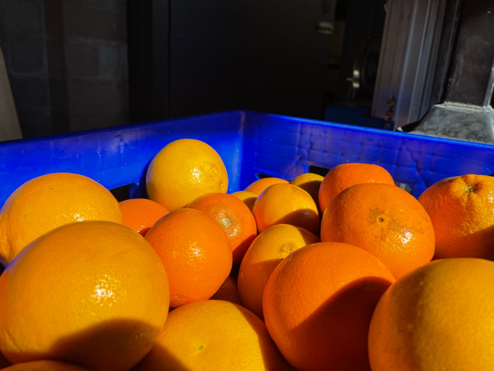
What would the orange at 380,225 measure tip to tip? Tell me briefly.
It measures roughly 7.7 cm.
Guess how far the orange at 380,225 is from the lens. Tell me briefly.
I'd estimate 34.5 cm.
